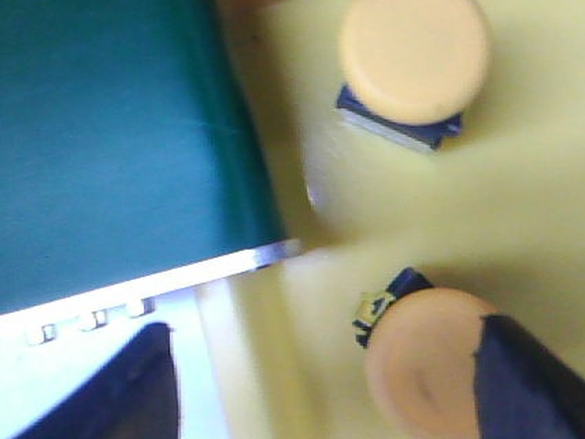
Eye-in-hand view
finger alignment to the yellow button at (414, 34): 1.9 cm right; 4.7 cm up.
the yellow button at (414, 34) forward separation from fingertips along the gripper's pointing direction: 7.5 cm.
